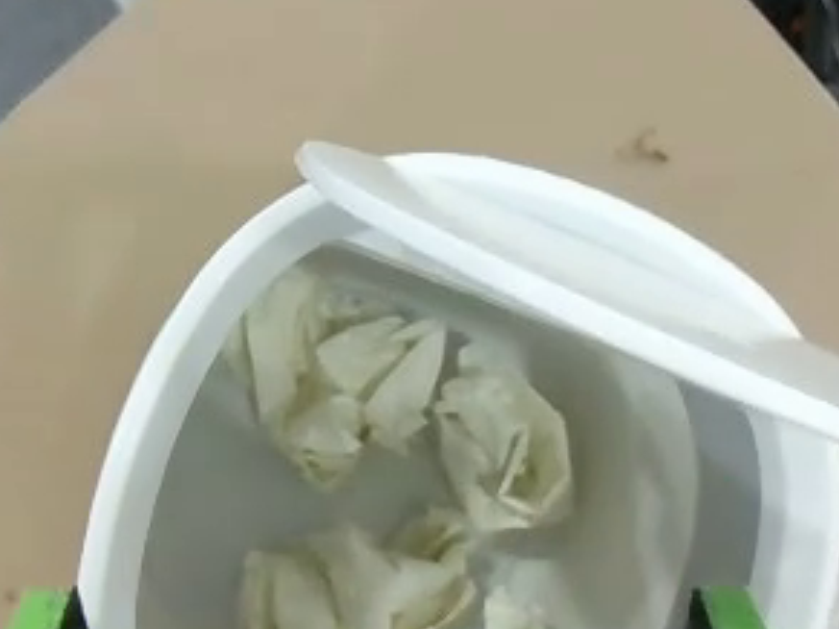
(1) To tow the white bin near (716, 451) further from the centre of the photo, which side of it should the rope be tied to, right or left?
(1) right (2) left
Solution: (1)
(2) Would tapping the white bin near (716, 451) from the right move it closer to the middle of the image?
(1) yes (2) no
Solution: (1)
